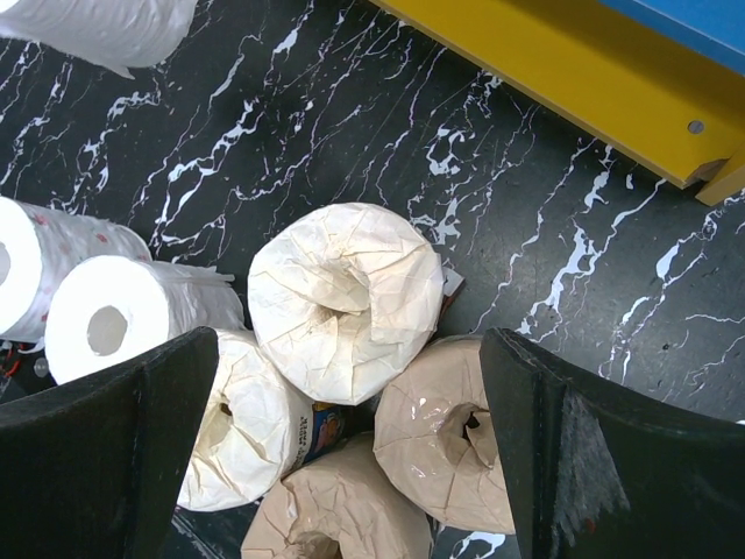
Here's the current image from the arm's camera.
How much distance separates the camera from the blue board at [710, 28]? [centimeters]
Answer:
20.1 cm.
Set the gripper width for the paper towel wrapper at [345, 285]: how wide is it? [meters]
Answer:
0.111 m.
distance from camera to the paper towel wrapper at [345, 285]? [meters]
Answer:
0.272 m.
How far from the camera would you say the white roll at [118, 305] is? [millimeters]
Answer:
323 mm.
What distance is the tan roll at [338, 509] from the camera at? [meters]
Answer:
0.252 m.
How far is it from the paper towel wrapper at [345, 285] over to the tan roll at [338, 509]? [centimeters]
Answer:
12.5 cm.
